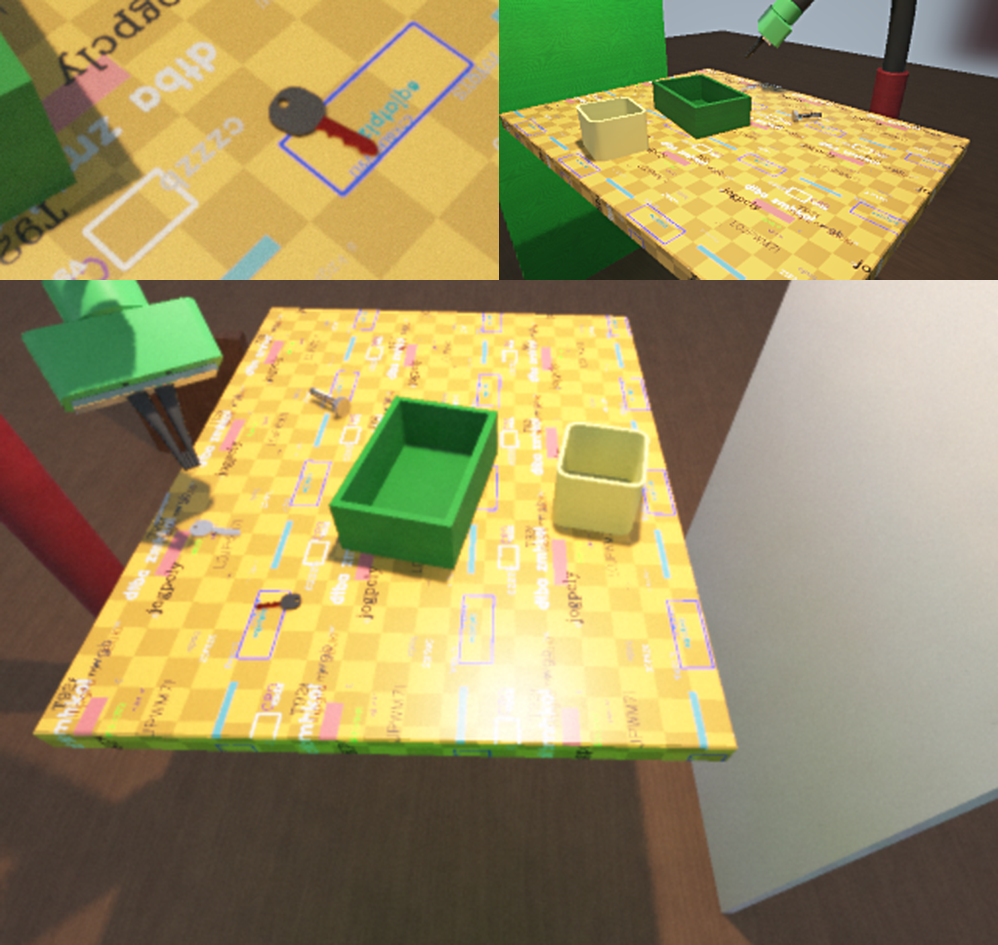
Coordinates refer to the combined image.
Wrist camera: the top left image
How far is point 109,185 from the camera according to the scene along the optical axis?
26.9cm

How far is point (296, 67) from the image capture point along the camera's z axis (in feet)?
0.96

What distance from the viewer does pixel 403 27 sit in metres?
0.30

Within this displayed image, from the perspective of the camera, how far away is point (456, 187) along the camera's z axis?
0.27 meters

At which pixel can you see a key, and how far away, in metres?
(312, 119), 0.277 metres

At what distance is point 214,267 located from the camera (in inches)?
9.98

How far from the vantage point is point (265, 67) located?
0.960ft
